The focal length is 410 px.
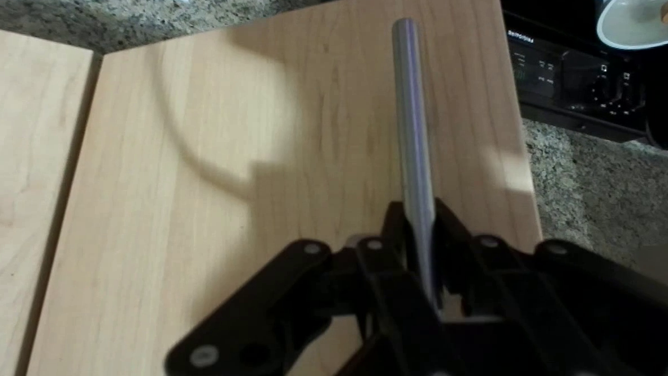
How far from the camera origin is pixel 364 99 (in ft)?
0.663

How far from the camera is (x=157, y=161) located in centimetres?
24.1

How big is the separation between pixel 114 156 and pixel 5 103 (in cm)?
7.0

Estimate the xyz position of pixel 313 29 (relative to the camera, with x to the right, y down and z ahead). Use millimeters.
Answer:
(-11, -88, 229)

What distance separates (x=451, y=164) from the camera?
17.3 centimetres

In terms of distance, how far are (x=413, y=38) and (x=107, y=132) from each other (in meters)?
0.200

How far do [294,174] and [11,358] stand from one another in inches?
6.74

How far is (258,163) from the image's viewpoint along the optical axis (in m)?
0.215

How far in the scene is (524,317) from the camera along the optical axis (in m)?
0.088

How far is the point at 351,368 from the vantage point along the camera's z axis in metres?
0.084

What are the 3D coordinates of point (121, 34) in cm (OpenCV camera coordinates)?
(-30.7, -22.2, 60.3)

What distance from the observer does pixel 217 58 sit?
0.818 feet

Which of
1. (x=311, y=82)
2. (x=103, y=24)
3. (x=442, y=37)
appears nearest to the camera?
(x=442, y=37)

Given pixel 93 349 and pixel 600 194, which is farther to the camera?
pixel 600 194

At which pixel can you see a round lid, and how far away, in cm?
(635,22), 79.7 cm

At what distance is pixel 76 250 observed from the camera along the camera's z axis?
0.240m

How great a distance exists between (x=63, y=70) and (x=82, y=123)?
0.038 meters

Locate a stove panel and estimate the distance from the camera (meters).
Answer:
(578,83), 0.858 meters

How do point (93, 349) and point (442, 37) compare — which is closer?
point (442, 37)
